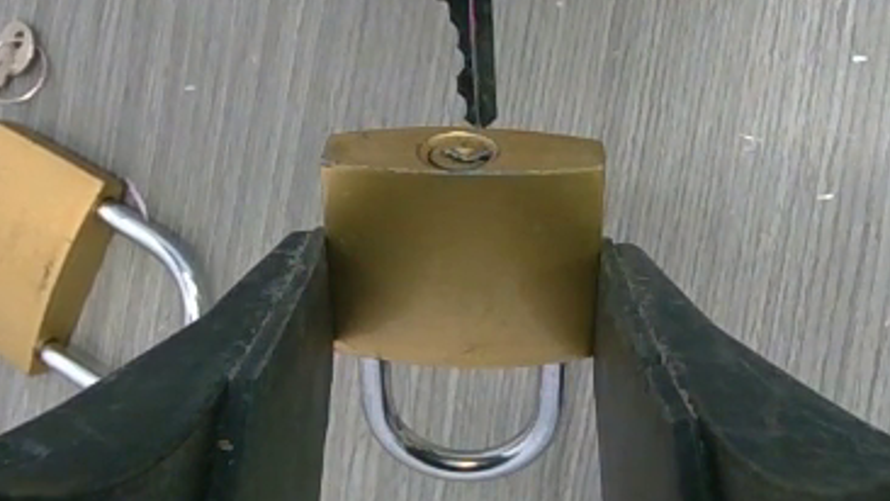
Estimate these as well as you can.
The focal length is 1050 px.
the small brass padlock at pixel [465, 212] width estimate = 3.5cm.
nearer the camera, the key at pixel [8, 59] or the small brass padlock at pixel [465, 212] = The small brass padlock.
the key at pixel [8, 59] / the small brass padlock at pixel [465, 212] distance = 27.0cm.
